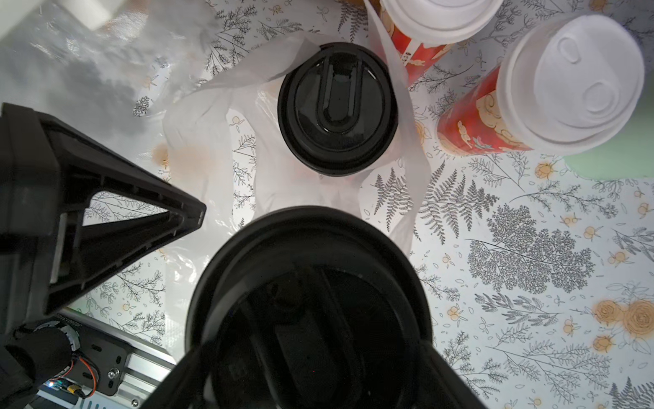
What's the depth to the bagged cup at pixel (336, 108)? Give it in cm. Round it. ~20 centimetres
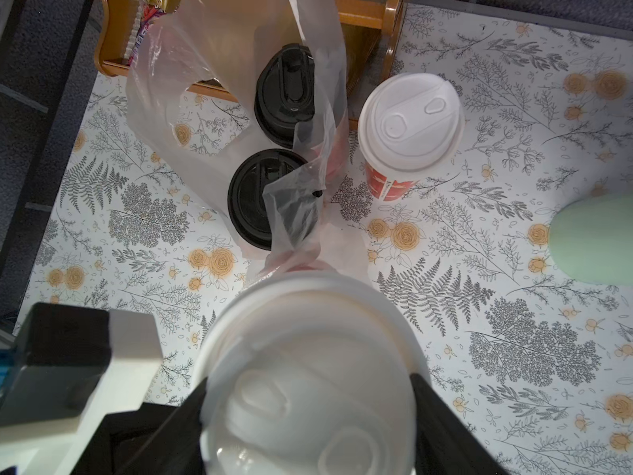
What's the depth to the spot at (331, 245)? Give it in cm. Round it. ~41 centimetres
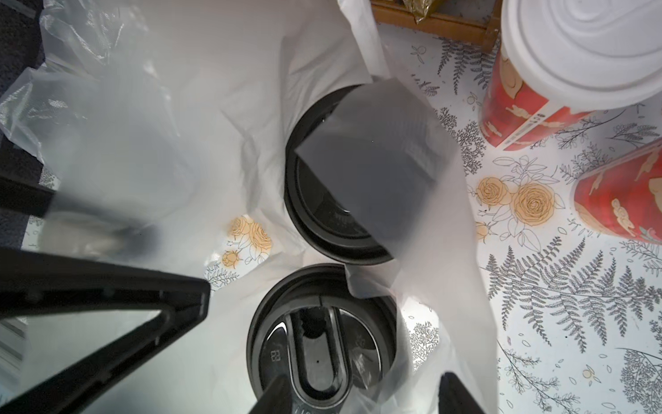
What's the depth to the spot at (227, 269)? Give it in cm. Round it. ~38 centimetres
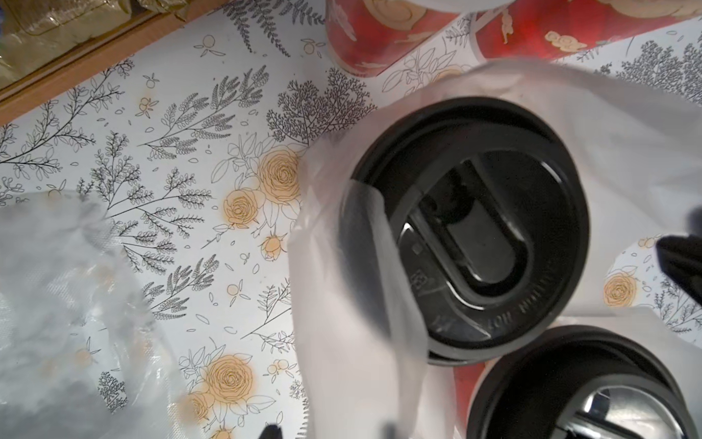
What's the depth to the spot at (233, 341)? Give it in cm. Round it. ~28 centimetres
